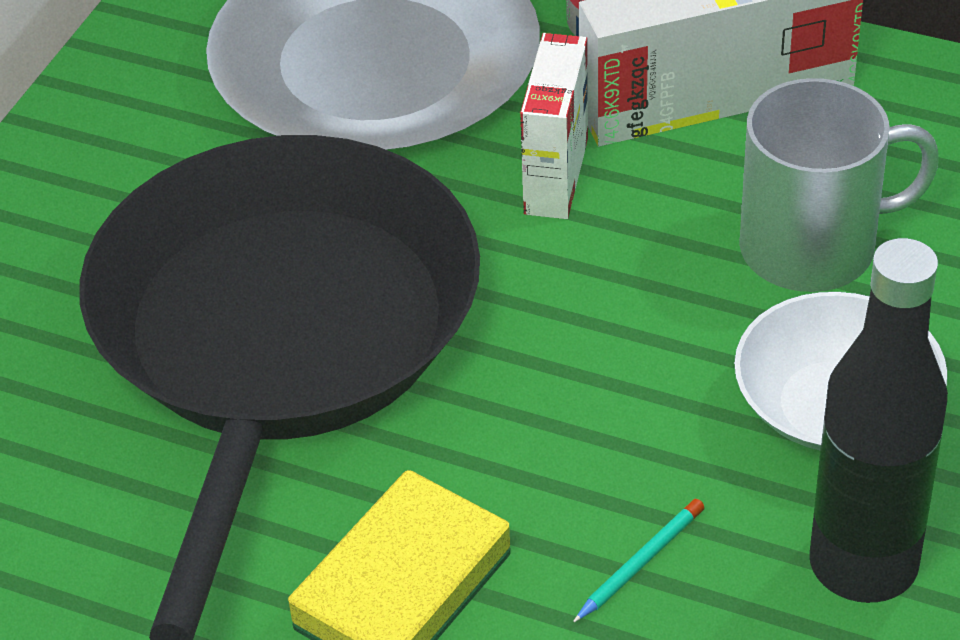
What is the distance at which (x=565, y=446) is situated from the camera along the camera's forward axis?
129.6 cm

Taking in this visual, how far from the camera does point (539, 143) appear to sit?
1.38 meters

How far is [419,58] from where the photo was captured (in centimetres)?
153.5

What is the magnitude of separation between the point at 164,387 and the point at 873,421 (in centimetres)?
44.3

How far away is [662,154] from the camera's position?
146.5cm

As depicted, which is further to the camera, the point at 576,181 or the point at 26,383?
the point at 576,181

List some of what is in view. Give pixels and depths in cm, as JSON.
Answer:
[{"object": "sponge", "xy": [402, 567], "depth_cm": 120.6}, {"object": "box", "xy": [705, 57], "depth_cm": 144.4}]

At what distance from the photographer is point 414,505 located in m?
1.24

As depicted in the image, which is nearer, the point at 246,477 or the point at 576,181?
the point at 246,477

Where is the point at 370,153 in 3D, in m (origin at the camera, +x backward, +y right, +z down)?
(-1.414, -0.069, -0.105)

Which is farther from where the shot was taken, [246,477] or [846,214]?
[846,214]

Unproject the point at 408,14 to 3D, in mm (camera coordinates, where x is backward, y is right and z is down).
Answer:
(-1569, -50, -213)

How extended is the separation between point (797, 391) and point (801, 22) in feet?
0.89

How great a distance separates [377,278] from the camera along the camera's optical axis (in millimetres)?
1391

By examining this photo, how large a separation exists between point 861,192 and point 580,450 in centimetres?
22.7

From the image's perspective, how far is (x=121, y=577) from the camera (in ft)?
4.08

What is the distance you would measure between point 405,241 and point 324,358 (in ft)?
0.35

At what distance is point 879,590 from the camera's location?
1.20m
